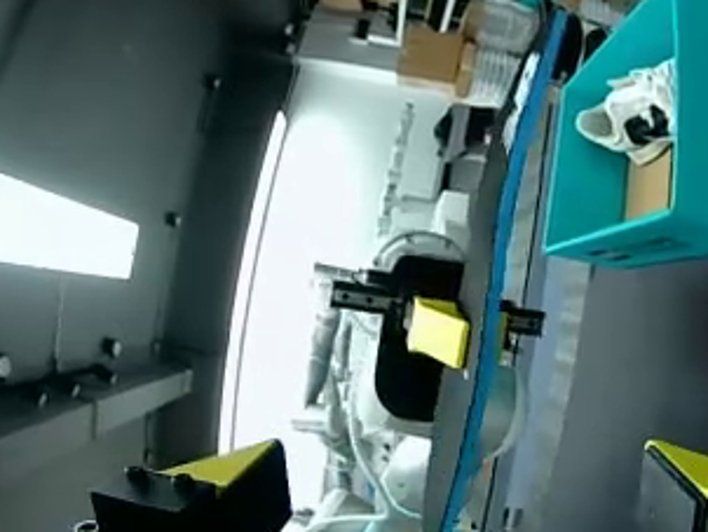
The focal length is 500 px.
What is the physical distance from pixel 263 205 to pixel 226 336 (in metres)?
1.367

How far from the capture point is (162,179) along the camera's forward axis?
442.0 cm

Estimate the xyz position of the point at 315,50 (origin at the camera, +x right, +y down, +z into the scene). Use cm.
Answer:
(-49.8, -228.3, 492.9)

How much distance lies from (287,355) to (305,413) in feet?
10.922

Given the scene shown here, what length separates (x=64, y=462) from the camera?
3.285 m

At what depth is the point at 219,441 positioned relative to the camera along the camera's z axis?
4851mm

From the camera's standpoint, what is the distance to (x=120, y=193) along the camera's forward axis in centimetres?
376.0

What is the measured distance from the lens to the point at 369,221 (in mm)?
4781

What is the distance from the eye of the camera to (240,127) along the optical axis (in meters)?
4.959

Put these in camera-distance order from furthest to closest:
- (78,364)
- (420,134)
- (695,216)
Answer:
(420,134), (78,364), (695,216)

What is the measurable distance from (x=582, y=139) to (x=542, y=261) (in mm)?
562

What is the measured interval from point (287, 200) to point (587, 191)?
4.358 metres

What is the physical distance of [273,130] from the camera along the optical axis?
16.141 ft

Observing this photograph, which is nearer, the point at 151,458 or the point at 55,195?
the point at 55,195

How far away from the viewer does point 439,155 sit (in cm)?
458.9

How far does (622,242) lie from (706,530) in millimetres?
539

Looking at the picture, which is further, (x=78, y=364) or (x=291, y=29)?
(x=291, y=29)

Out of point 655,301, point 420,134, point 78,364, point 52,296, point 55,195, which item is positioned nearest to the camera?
point 655,301

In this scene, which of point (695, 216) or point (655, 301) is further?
point (655, 301)

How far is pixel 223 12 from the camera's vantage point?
4528 mm

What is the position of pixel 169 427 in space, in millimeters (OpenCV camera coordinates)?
(-2065, 1698, 4899)

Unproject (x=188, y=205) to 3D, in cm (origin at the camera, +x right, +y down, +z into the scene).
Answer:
(-175.9, -62.5, 496.6)

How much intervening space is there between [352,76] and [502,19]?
2530mm
